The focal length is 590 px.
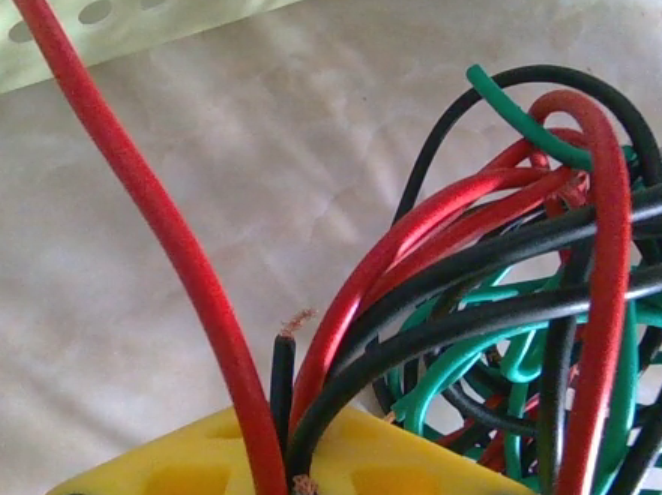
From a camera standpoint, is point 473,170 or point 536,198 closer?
point 536,198

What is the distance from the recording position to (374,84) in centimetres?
17.5

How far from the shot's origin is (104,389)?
118 millimetres

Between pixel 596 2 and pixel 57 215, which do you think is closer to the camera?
pixel 57 215

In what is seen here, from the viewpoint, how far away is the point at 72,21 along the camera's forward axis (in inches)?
4.61

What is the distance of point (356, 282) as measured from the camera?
0.249 ft

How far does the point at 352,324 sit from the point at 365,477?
18 mm

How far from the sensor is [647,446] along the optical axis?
84mm

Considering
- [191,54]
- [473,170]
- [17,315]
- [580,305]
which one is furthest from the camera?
[473,170]

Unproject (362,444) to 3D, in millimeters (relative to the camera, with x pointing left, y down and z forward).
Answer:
(-4, 25, 76)

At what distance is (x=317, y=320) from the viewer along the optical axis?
0.14 m

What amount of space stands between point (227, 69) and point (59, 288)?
74 mm

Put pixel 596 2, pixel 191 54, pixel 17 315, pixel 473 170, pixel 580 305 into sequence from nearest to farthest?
pixel 580 305
pixel 17 315
pixel 191 54
pixel 473 170
pixel 596 2

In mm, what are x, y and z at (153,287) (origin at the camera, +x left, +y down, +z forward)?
(39, 9, 129)

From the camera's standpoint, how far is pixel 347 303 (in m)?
0.07

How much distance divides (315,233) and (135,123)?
0.172ft

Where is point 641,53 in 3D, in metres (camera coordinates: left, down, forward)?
(-0.120, -0.075, 0.232)

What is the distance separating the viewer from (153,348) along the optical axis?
0.408 ft

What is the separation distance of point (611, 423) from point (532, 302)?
3.0cm

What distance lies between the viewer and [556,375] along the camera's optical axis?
76 millimetres

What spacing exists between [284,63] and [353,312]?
0.360 feet

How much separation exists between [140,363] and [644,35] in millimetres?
227

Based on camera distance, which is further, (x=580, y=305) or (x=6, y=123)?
(x=6, y=123)
